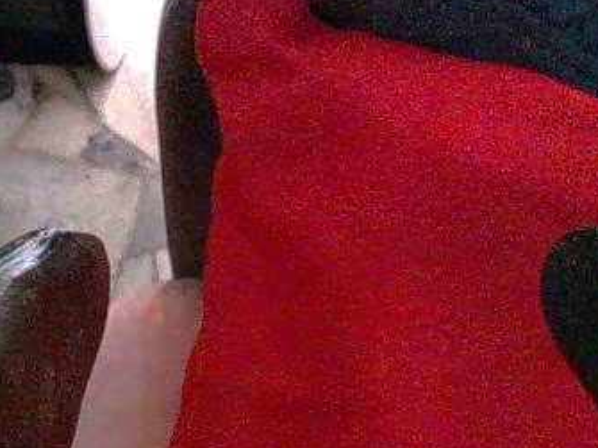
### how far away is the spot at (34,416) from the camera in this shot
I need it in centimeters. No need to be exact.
It's 7 centimeters away.

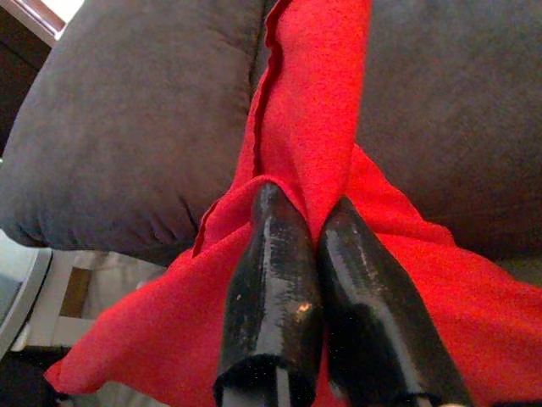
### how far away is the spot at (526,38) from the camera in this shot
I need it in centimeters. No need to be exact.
It's 28 centimeters away.

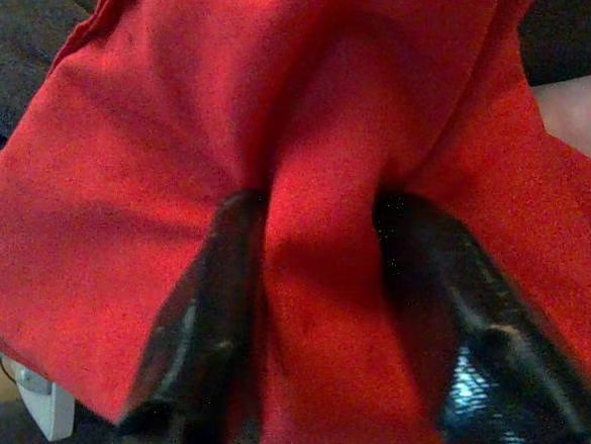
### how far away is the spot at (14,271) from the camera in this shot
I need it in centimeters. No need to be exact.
It's 11 centimeters away.

